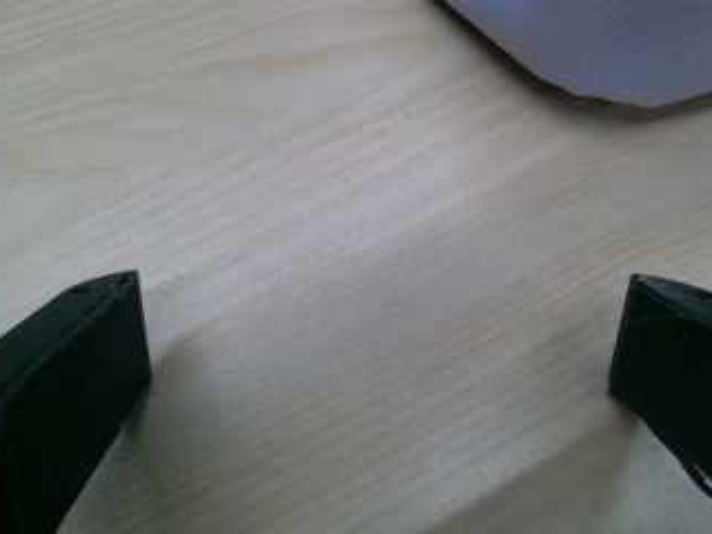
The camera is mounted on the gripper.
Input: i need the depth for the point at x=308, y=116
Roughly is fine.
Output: 5 inches
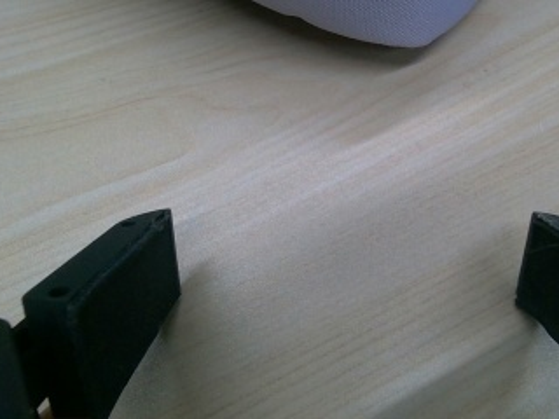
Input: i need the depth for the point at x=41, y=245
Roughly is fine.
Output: 5 inches
